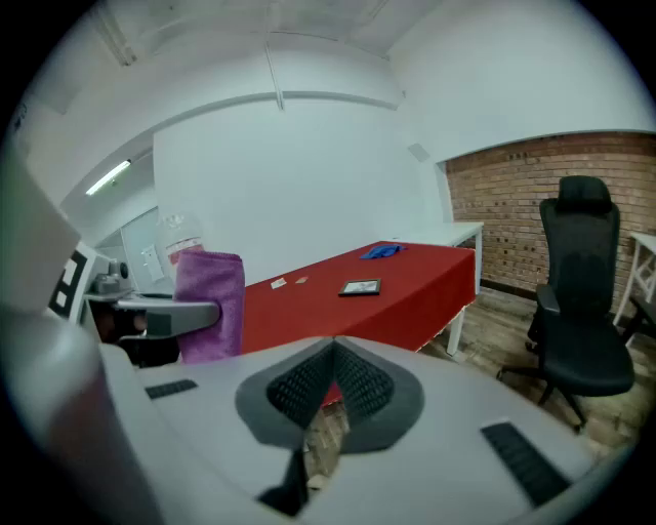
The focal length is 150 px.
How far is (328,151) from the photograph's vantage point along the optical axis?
3.545ft

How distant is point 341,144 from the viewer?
1.108 m

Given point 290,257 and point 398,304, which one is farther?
point 290,257

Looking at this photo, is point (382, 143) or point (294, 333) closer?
point (294, 333)

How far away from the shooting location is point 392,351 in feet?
0.266

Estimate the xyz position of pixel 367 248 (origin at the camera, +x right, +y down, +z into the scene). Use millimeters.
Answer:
(295, -93, 1207)

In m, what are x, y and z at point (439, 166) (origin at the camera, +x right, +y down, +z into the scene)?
(1.213, -1.044, 1.359)

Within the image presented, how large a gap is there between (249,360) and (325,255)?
1134mm

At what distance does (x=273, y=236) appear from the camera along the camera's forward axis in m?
1.042

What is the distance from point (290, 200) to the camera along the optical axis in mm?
1047

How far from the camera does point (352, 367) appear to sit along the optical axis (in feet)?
0.267

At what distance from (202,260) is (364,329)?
1.383 ft

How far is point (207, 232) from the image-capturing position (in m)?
0.880

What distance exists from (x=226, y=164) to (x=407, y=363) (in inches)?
51.41

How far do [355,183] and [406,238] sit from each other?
0.625m

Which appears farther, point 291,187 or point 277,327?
point 291,187

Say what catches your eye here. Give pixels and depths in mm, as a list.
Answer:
- purple cloth (213, 276): 138 mm

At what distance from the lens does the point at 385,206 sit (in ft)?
4.355
